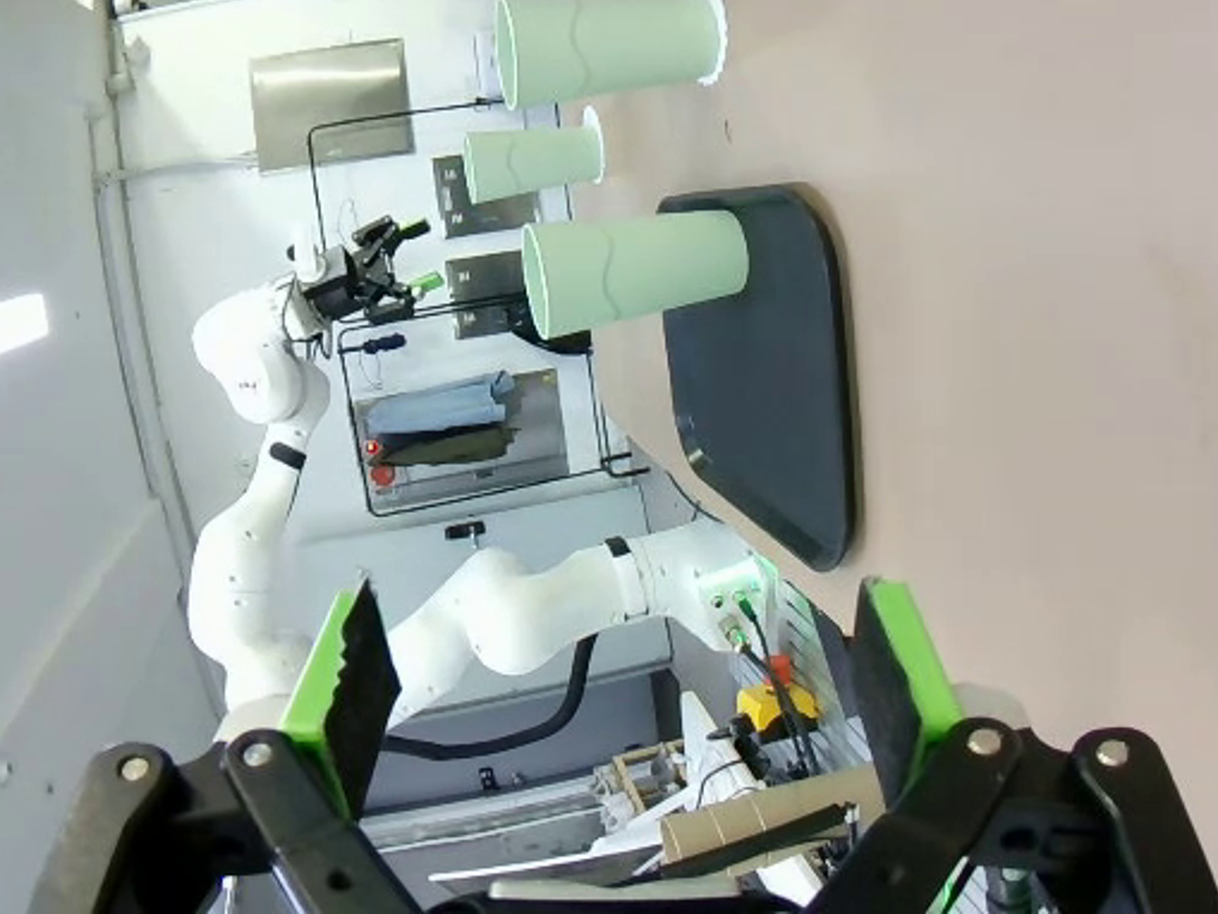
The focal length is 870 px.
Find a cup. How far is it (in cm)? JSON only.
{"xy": [594, 273], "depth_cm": 60.4}
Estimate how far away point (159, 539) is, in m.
3.841
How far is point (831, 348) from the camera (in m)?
0.519
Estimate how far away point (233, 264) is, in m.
4.024
